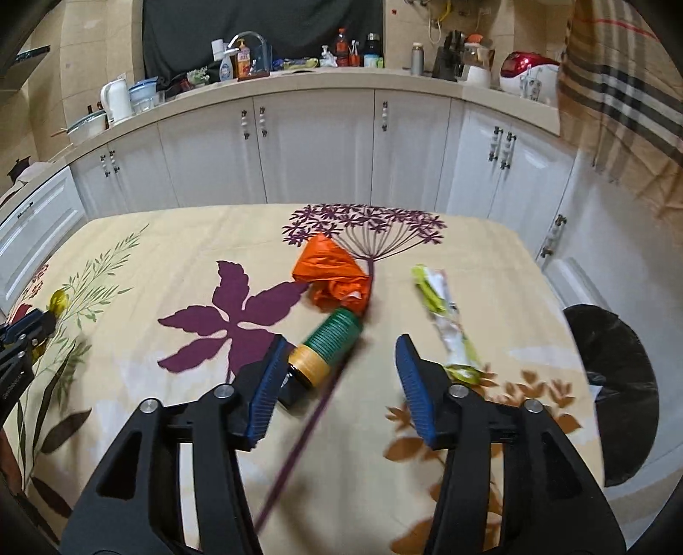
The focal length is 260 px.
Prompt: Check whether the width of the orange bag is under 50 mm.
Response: Yes.

